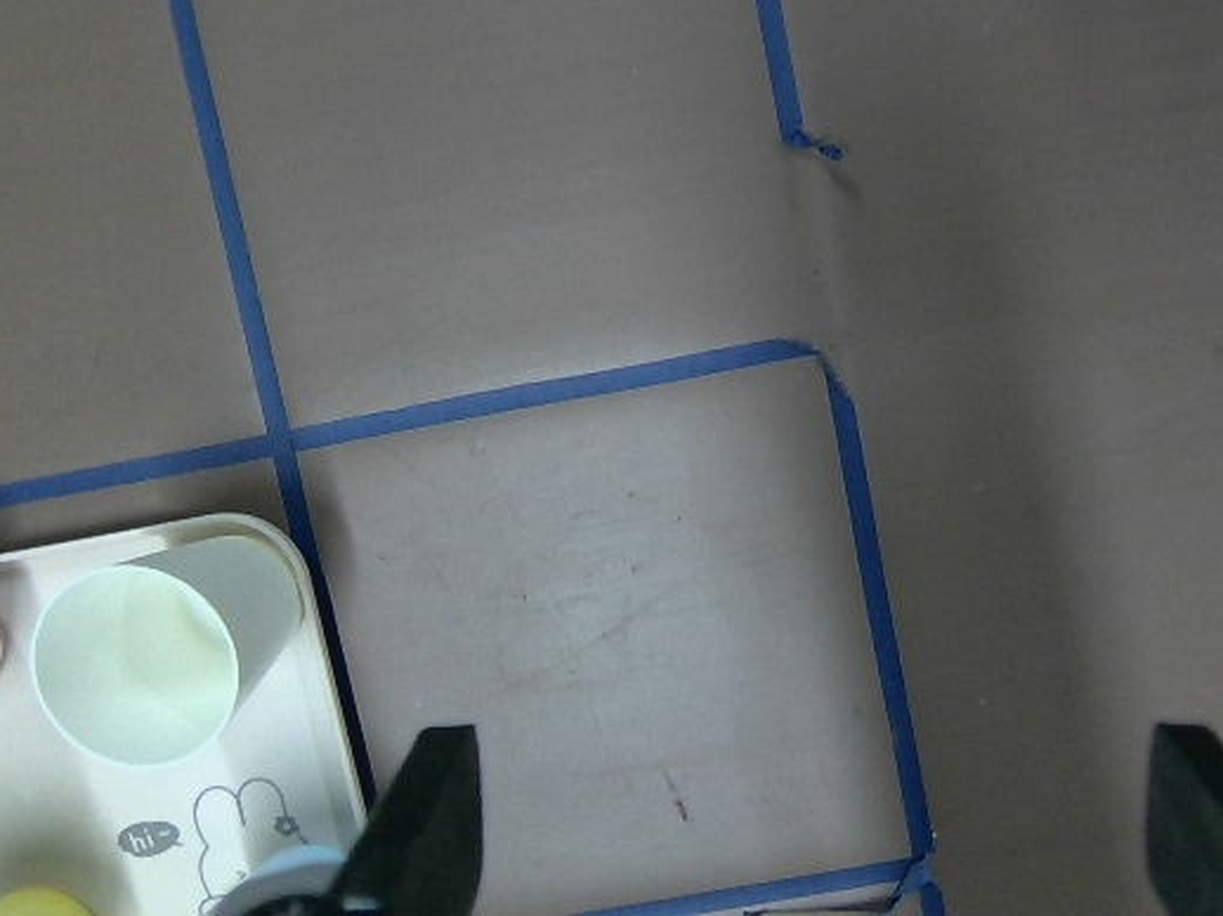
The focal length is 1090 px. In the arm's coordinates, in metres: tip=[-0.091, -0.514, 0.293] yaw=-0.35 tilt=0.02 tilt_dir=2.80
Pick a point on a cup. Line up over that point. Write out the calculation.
Cup: at (159, 643)
Where the gripper would land: (785, 417)
Error right in the image ≈ -0.254 m
Error up in the image ≈ -0.085 m
Image right, in the arm's axes = (cos(yaw), sin(yaw)) = (cos(-0.35), sin(-0.35)) = (0.939, -0.343)
Image up, in the arm's axes = (-sin(yaw), cos(yaw)) = (0.343, 0.939)
Move = error right * image right + error up * image up = -0.254 * (0.939, -0.343) + (-0.085) * (0.343, 0.939) = (-0.268, 0.007) m
Target = tip + move = (-0.091, -0.514) + (-0.268, 0.007) = (-0.359, -0.507) m
Length of the move = sqrt((-0.268)^2 + 0.007^2) = 0.268 m
Lined up to begin with (within 0.02 m)? 0.268 >= 0.02, so no
